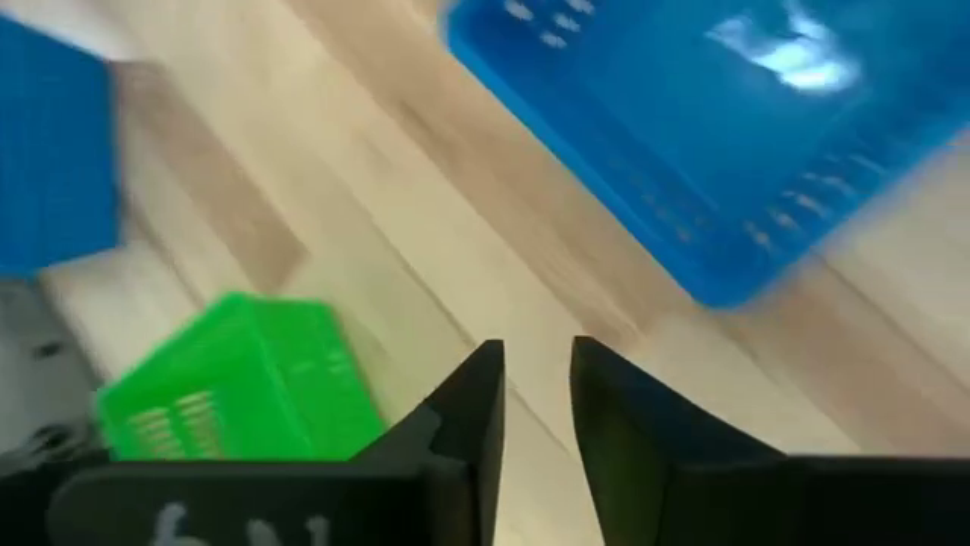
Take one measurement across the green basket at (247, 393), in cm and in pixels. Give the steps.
Real size ≈ 12.5 cm
Edge pixels: (125, 376), (360, 378)
Apparent size = √((360 - 125)² + (378 - 376)²) = 235 px
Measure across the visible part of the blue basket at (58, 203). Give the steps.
Real size ≈ 13.4 cm
Edge pixels: (59, 43), (59, 261)
Apparent size = 261 - 43 = 218 px
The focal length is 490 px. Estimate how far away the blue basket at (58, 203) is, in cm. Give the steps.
Depth = focal length · real size / apparent size = 490 · 13.4 / 218 = 30.1 cm
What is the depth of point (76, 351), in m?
0.389
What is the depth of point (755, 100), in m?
0.169
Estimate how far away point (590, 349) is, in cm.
9.9
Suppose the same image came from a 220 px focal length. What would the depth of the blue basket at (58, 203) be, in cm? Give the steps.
Depth = focal length · real size / apparent size = 220 · 13.4 / 218 = 13.5 cm
